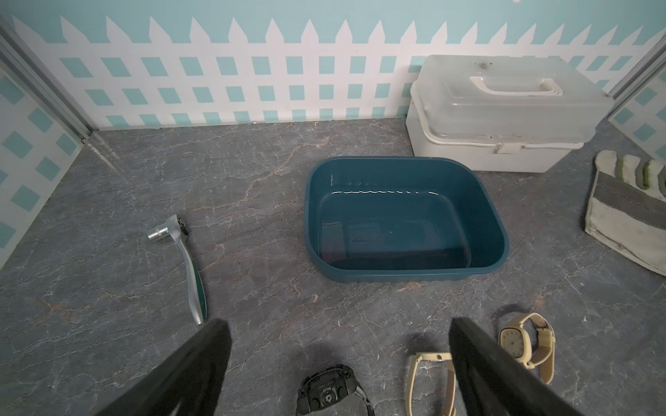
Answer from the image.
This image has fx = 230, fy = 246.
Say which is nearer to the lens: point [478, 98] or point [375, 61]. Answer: point [478, 98]
